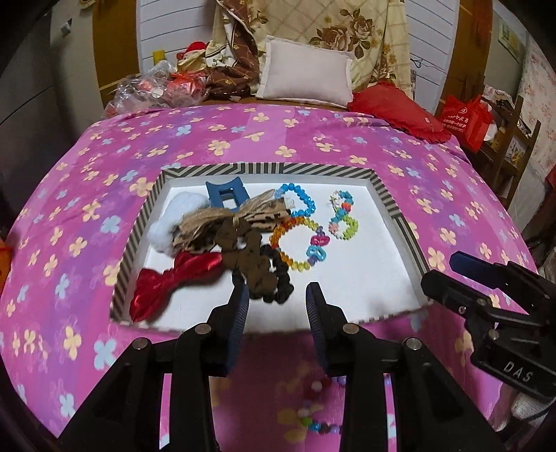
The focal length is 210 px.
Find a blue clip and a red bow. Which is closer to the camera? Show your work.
Blue clip: at (234, 190), depth ~ 27.0 cm
Red bow: at (153, 289), depth ~ 17.6 cm
Comparison: 17.6 < 27.0
Closer: red bow
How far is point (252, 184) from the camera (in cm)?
31.2
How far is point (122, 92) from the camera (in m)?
0.498
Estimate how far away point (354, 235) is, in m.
0.265
